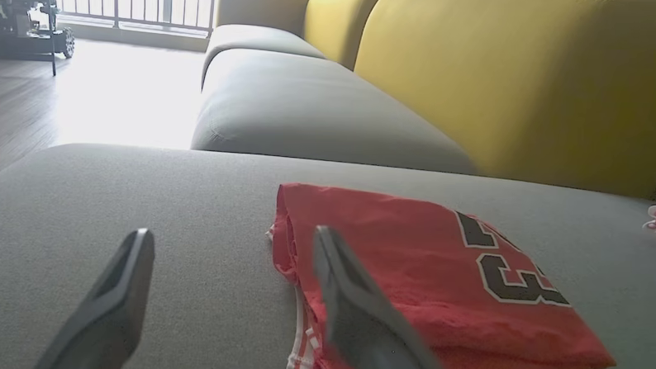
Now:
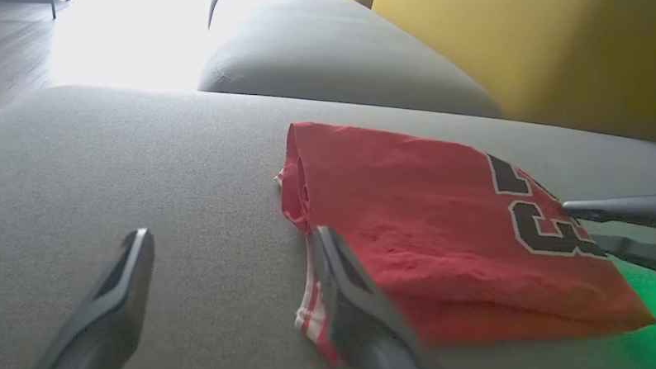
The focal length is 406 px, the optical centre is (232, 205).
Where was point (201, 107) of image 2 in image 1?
[197, 166]
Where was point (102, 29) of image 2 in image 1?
[99, 86]
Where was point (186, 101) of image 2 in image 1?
[183, 160]
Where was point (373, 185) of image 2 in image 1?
[355, 240]
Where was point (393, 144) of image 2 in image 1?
[372, 203]
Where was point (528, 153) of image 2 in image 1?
[498, 209]
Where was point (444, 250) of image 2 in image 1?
[419, 299]
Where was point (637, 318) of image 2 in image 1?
[598, 360]
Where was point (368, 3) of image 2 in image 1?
[350, 66]
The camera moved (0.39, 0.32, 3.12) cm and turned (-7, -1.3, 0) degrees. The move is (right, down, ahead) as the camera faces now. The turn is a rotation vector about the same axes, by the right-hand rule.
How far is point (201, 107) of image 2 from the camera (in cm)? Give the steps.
Same point in image 1: (197, 166)
Lens distortion: small
Without the rotation = (197, 166) rotated by (7, 1.3, 0) degrees = (206, 115)
Disparity in y = 115 - 107 = 8 px, too small to triangulate
Depth by eye ≈ 46.9 cm
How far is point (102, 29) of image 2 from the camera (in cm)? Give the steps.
Same point in image 1: (99, 86)
Lens distortion: small
Without the rotation = (99, 86) rotated by (7, 1.3, 0) degrees = (103, 31)
Disparity in y = 31 - 29 = 2 px, too small to triangulate
Depth by eye ≈ 225.3 cm
